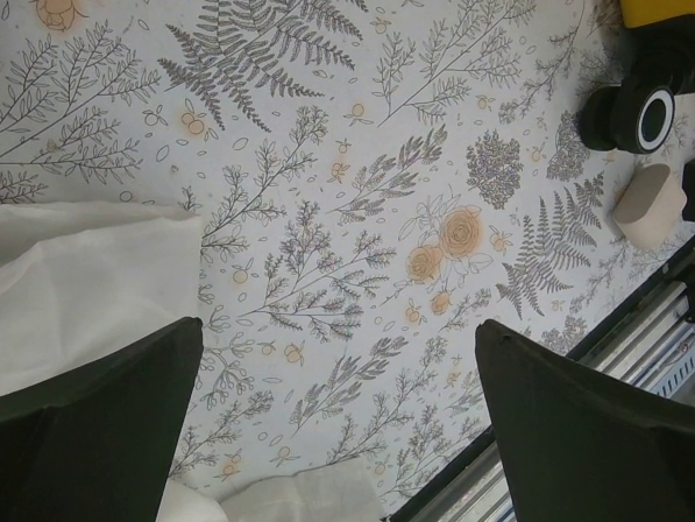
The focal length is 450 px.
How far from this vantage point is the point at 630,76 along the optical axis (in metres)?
0.382

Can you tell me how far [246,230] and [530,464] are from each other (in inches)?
8.95

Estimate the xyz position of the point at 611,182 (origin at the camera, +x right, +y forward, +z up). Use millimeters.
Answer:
(255, 438, 76)

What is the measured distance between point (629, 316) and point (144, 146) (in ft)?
1.655

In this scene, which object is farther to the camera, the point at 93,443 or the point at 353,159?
the point at 353,159

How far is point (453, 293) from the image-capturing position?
0.377 metres

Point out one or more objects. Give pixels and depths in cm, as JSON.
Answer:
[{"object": "white cloth", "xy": [78, 287], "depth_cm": 22.7}]

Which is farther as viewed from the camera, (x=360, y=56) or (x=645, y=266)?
(x=645, y=266)

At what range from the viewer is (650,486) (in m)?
0.064

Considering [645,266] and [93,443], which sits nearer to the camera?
[93,443]

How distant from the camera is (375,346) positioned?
1.158 feet

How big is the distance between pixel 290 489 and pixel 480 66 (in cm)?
34.6

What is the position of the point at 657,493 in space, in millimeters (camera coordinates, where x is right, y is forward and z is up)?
(44, 63, -33)

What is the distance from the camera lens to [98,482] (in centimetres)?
8.8

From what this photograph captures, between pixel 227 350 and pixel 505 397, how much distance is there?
219mm

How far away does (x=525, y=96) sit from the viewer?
37.3 cm

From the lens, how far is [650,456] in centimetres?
6.4

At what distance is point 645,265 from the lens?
1.594ft
